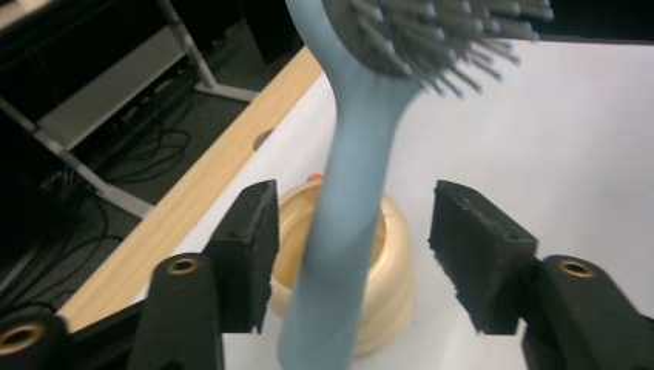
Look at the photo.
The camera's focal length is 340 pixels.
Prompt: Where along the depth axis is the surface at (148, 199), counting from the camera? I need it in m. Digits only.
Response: 1.43

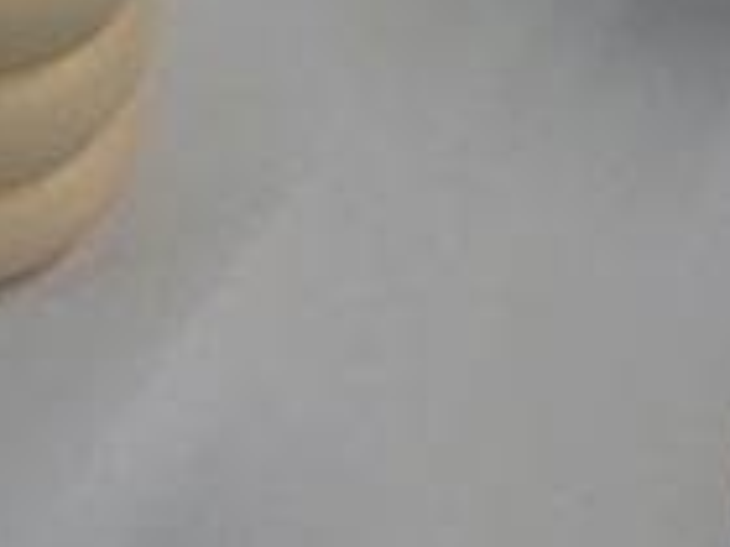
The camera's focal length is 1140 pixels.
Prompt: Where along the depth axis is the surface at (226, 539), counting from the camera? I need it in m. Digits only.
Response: 0.24

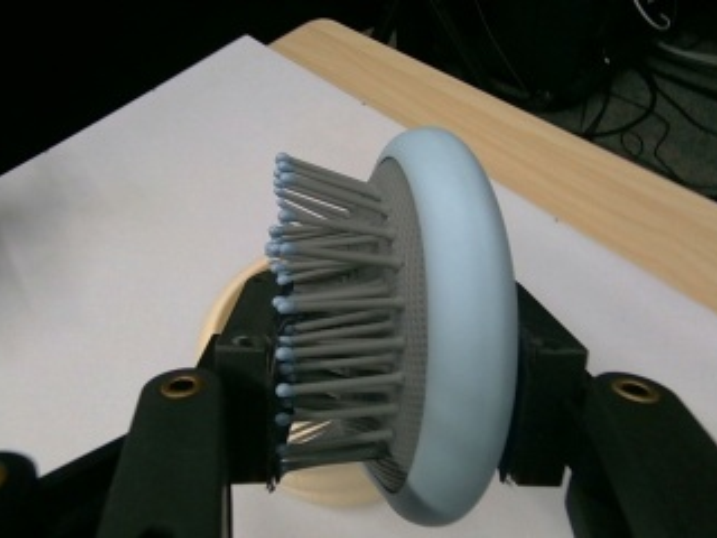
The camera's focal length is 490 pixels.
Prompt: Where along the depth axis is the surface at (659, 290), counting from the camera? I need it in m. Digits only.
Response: 0.29

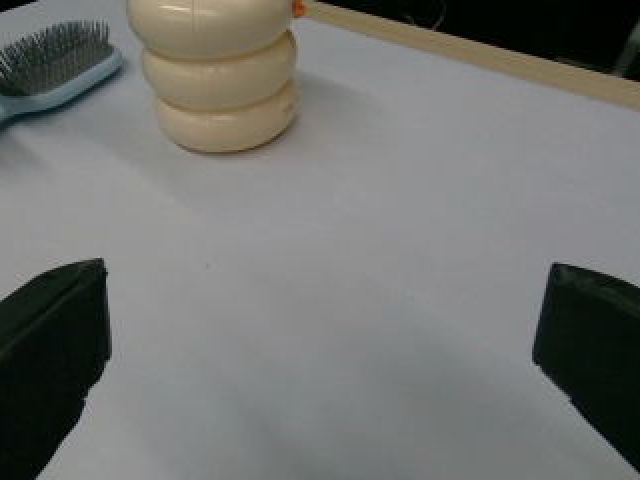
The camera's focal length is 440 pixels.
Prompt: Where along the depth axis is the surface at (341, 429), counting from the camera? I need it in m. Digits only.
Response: 0.17

